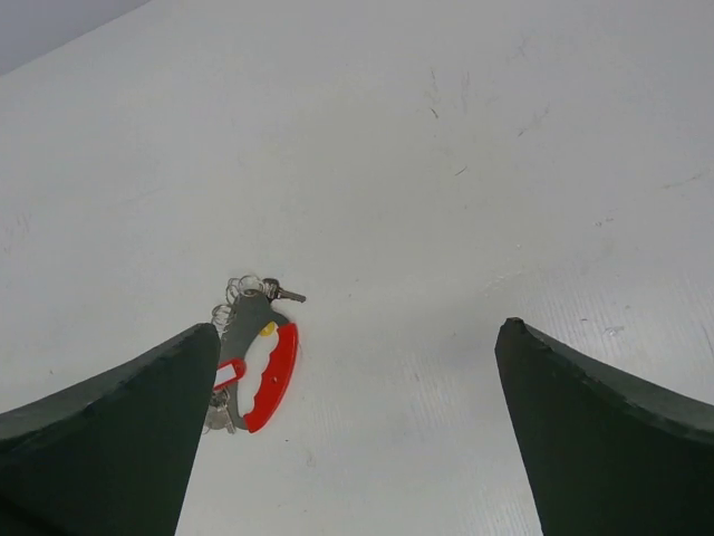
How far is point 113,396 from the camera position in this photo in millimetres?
88

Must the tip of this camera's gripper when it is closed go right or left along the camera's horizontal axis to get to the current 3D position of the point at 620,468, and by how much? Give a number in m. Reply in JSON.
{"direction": "right", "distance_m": 0.045}

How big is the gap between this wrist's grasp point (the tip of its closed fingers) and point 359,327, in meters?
0.324

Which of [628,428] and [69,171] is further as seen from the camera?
[69,171]

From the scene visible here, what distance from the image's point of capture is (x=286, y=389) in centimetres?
48.3

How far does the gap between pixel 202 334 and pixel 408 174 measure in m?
0.376

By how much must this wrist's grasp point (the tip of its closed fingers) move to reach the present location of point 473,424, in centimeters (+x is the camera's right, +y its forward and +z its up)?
(10.4, 27.6, -12.0)

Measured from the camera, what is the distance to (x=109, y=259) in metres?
0.575

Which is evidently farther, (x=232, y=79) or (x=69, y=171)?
(x=69, y=171)

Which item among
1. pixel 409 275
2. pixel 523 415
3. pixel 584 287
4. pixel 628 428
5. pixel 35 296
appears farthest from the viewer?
pixel 35 296

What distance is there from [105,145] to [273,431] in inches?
16.32

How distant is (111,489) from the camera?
0.282 feet

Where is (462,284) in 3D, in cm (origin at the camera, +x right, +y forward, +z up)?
(9.8, 44.8, -1.5)

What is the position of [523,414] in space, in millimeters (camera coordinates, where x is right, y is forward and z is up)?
(44, 127, -39)

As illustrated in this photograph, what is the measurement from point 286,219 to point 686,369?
38.9 cm

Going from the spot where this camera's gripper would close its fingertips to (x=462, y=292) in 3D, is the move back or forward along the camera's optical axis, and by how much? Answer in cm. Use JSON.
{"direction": "forward", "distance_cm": 29.8}

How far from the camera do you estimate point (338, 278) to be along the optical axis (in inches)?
19.12

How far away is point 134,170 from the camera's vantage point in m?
0.587

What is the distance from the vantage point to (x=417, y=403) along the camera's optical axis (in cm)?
44.3

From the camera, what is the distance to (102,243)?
0.583 metres

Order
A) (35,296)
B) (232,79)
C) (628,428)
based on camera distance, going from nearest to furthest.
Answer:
(628,428)
(232,79)
(35,296)

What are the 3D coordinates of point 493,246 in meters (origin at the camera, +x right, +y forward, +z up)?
(0.126, 0.445, 0.020)

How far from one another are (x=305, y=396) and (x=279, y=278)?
0.406 ft

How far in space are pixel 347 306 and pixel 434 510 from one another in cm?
20.2

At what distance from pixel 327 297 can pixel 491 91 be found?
259 mm

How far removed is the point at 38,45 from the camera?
25.82 inches

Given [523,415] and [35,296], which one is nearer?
[523,415]
